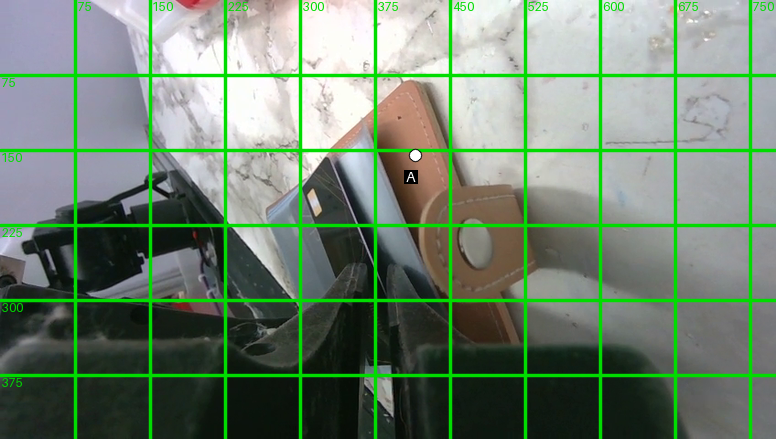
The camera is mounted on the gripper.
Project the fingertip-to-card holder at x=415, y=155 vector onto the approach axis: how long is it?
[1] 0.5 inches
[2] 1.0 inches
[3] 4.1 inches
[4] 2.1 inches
1
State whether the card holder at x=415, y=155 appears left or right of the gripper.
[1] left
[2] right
2
